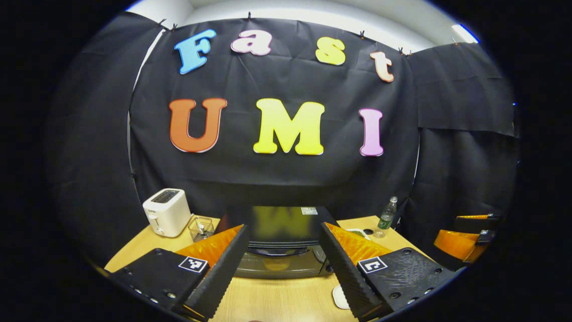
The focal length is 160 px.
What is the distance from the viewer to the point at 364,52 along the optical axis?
0.731 m

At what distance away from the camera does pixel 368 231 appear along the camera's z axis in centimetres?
62.2

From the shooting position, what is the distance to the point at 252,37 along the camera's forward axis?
0.643 metres

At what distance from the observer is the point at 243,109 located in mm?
734

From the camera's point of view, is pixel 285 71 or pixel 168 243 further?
pixel 285 71

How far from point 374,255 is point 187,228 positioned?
0.736 m

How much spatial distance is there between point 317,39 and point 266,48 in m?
0.321

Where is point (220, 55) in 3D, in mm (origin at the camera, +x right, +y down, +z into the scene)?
(-368, -657, 649)

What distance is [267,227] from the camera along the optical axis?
38.1 cm

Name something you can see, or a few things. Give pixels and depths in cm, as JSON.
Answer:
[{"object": "electric oven", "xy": [281, 247], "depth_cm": 30.6}, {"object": "toaster", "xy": [167, 212], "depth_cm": 44.2}]

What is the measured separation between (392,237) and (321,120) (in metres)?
0.748

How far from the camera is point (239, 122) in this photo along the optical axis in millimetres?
747

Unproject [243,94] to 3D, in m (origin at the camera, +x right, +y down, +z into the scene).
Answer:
(-0.212, -0.373, 0.720)

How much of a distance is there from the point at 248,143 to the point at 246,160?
9.6 centimetres

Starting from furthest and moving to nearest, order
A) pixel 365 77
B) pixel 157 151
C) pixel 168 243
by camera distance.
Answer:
pixel 365 77 → pixel 157 151 → pixel 168 243

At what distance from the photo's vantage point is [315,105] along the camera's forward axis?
780 mm

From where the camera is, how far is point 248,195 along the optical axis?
0.786 metres

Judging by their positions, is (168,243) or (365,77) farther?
(365,77)
